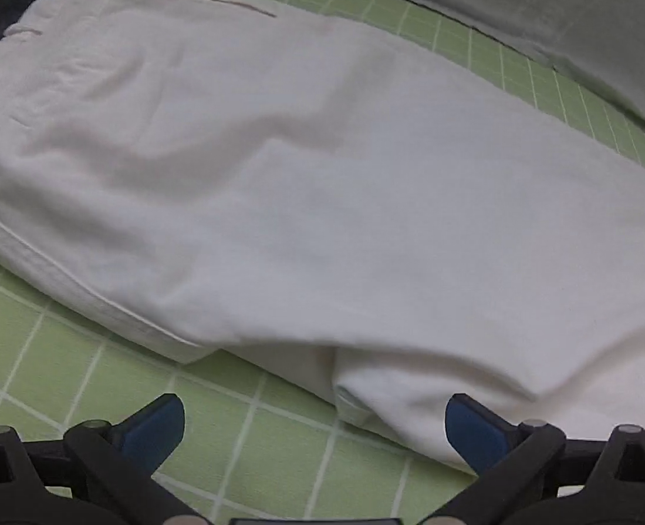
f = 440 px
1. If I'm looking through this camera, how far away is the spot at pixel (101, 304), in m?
0.184 meters.
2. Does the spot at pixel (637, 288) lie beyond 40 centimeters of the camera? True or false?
False.
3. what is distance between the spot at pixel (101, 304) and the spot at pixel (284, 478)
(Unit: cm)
11.3 centimeters.
